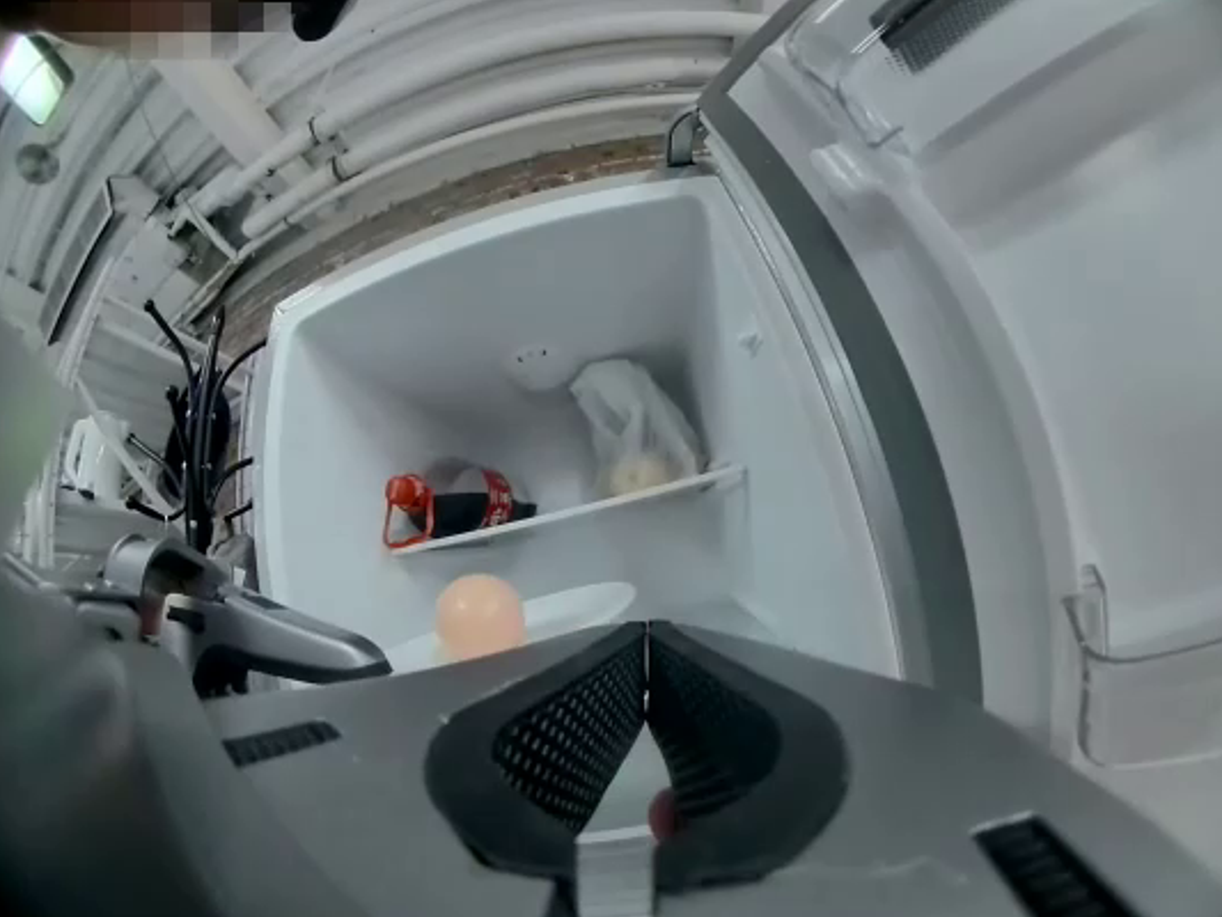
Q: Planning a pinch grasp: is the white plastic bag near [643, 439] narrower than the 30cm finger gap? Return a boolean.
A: true
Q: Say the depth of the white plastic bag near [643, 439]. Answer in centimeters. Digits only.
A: 46.6
